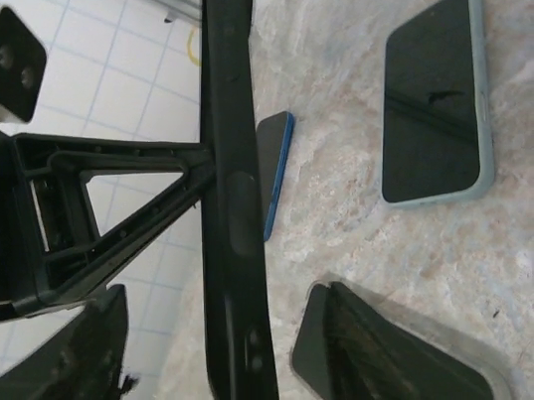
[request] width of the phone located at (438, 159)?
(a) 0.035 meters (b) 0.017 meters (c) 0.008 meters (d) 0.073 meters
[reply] (d) 0.073 meters
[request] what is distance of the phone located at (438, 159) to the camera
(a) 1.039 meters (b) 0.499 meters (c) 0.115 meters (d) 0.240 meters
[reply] (d) 0.240 meters
